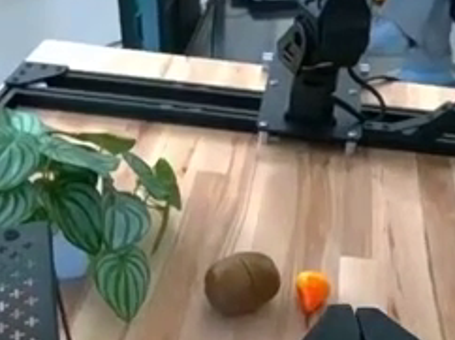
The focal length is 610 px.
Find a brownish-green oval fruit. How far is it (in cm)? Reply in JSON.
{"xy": [245, 275], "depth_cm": 51.7}
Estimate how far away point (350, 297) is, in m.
0.565
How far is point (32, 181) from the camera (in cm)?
46.1
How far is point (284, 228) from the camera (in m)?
0.631
